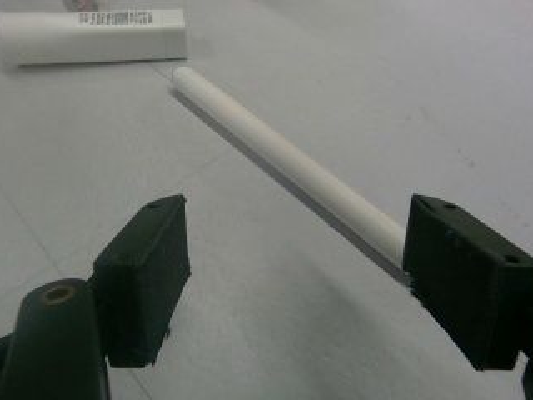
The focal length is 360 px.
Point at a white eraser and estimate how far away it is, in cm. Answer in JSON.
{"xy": [42, 37], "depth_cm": 17.3}
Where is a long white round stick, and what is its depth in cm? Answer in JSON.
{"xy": [363, 219], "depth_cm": 13.7}
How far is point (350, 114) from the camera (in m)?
0.184
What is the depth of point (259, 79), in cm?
19.5
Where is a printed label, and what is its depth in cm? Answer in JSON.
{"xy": [107, 19], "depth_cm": 18.0}
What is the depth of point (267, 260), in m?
0.135
